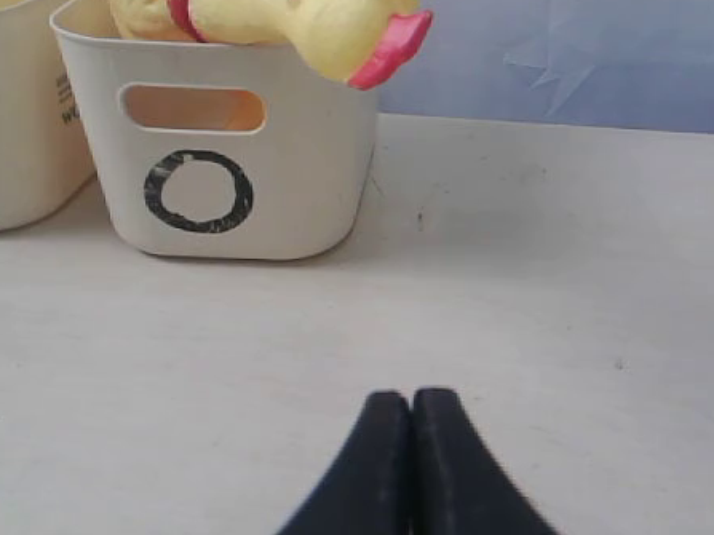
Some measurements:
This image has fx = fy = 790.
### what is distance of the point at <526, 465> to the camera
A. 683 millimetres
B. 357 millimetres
B.

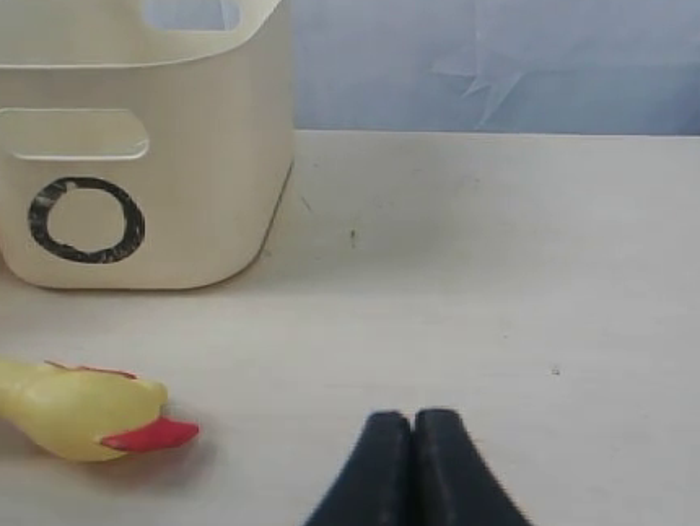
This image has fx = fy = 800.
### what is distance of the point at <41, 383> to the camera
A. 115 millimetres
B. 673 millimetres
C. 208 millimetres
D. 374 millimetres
D.

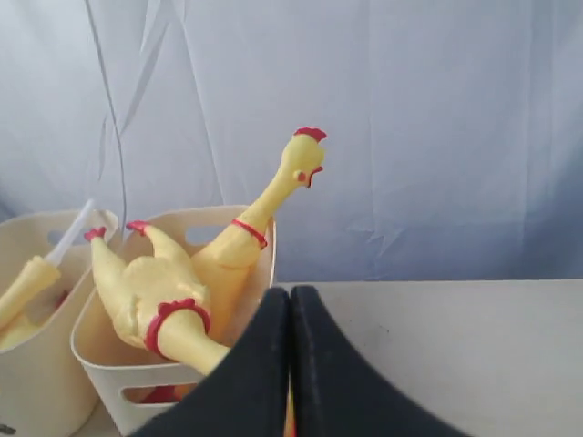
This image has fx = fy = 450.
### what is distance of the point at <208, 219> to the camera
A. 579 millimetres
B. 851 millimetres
A.

